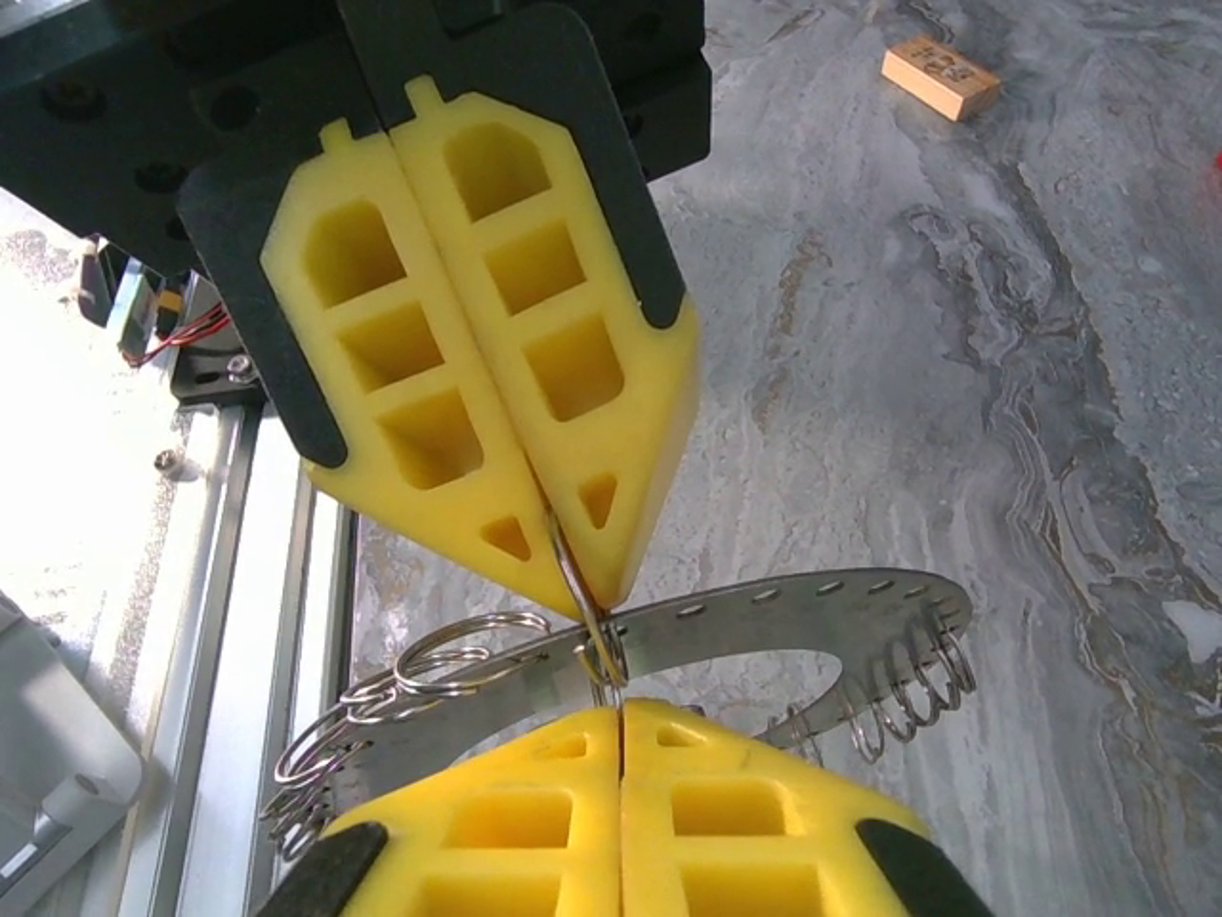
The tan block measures 3 centimetres across.
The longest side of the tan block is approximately 6 centimetres.
